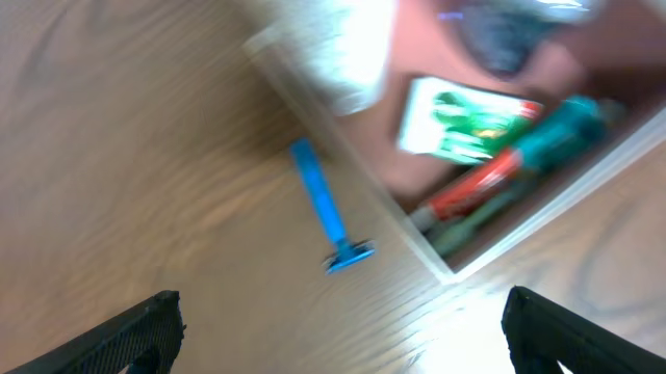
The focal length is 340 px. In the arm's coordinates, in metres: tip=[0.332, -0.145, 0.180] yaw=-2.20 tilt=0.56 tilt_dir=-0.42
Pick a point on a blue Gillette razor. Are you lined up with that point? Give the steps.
Blue Gillette razor: at (352, 252)
Going straight down, the gripper lands at: (363, 249)
Gap right in the image ≈ -0.009 m
Gap up in the image ≈ -0.003 m
Image right, in the arm's axes = (cos(yaw), sin(yaw)) = (cos(-2.20), sin(-2.20)) = (-0.589, -0.808)
Image up, in the arm's axes = (-sin(yaw), cos(yaw)) = (0.808, -0.589)
Move = gap right * image right + gap up * image up = -0.009 * (-0.589, -0.808) + (-0.003) * (0.808, -0.589) = (0.003, 0.009) m
Goal = tip + move = (0.332, -0.145) + (0.003, 0.009) = (0.335, -0.136) m
Distance to move = sqrt(0.003^2 + 0.009^2) = 0.009 m
Lined up (within 0.02 m)? 0.009 < 0.02, so yes
